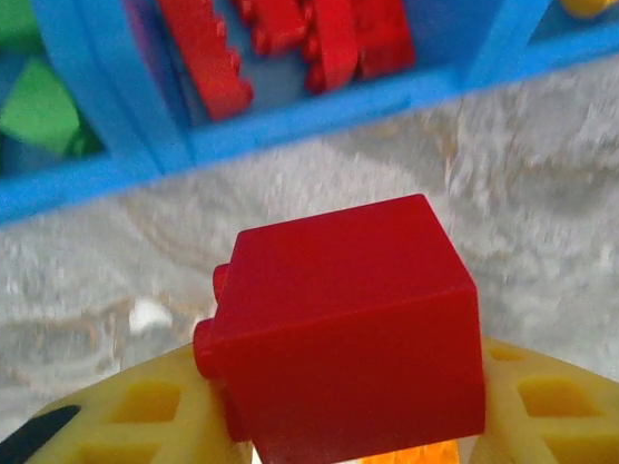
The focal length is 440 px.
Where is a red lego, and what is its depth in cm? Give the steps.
Pixel: (337, 347)
Endpoints: (198, 365), (477, 308)
Apparent size = sqrt((477 - 198)^2 + (365 - 308)^2) = 285 px
Real size: about 4.4 cm
Depth = focal length * real size / apparent size = 440 * 4.4 / 285 = 6.8 cm
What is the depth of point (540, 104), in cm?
28.7
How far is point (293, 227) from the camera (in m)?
0.09
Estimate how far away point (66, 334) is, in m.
0.23
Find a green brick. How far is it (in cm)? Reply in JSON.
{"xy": [9, 18], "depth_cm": 17.9}
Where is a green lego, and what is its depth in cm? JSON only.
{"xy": [39, 114], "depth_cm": 18.4}
